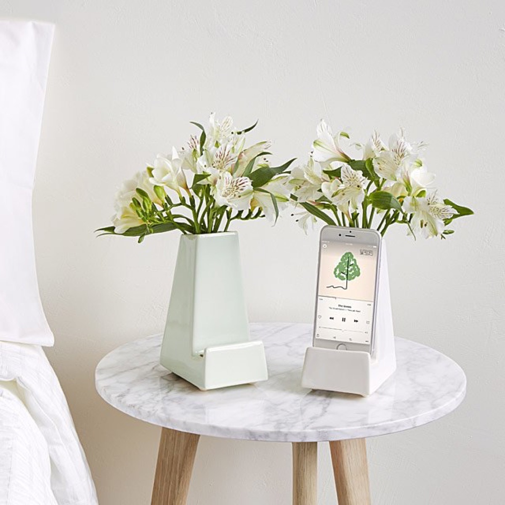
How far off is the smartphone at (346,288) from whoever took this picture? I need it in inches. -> Roughly 49.2in from the viewpoint.
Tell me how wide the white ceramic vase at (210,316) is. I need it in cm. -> Something like 8.8cm.
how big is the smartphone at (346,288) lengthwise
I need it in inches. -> Probably 5.3in.
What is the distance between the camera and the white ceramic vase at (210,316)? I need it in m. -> 1.262m.
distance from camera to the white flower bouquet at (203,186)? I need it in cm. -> Roughly 124.0cm.
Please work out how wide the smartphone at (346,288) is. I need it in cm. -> Looks like 6.5cm.
